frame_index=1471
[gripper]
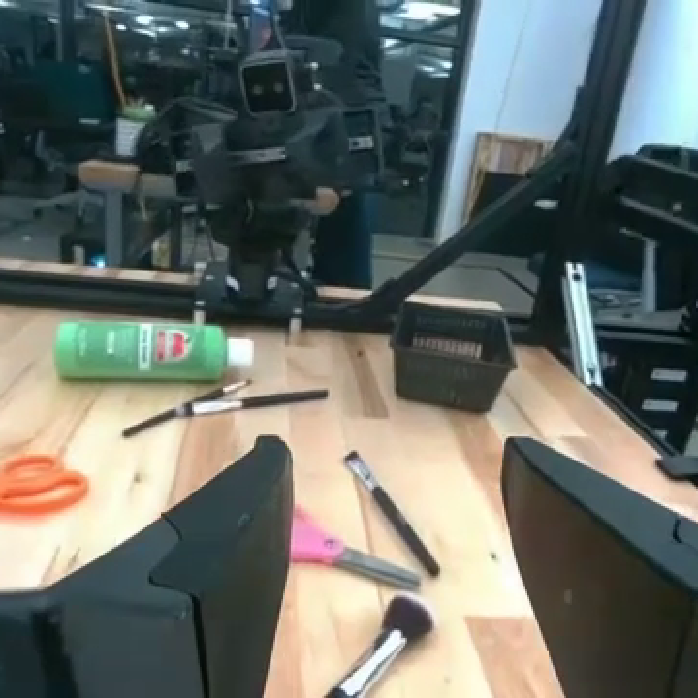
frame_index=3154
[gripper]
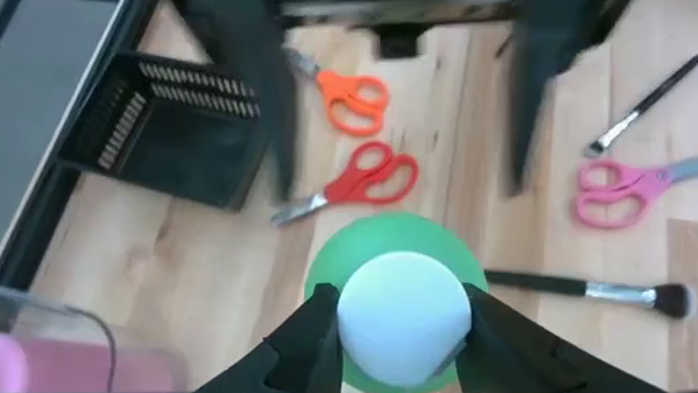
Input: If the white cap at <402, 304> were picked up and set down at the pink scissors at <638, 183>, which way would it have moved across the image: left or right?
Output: right
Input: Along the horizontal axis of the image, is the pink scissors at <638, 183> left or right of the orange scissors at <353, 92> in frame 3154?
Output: right
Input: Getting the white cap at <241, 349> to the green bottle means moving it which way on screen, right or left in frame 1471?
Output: left
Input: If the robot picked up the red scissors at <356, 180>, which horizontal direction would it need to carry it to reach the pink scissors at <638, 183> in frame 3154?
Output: right
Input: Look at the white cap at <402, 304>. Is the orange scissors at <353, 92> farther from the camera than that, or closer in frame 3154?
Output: farther
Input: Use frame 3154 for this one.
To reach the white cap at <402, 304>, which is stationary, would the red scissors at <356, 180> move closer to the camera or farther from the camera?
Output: closer
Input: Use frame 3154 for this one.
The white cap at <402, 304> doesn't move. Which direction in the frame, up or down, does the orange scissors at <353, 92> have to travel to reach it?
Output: down
